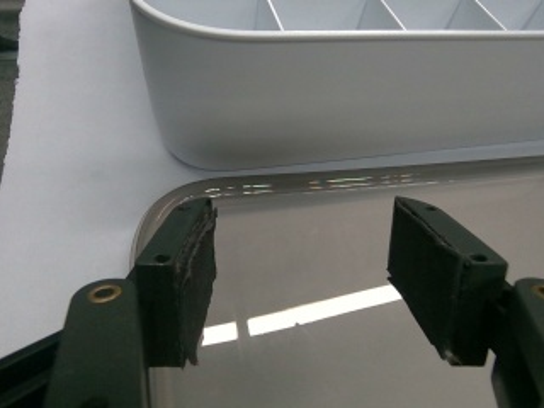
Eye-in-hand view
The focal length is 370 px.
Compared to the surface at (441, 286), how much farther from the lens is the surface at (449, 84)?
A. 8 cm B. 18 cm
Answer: A.
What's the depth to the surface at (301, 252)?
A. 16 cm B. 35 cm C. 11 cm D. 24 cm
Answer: A.
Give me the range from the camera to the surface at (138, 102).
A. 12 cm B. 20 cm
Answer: B.
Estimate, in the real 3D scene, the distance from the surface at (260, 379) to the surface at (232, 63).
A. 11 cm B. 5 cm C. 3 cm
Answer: A.
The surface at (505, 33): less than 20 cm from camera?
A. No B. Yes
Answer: B.
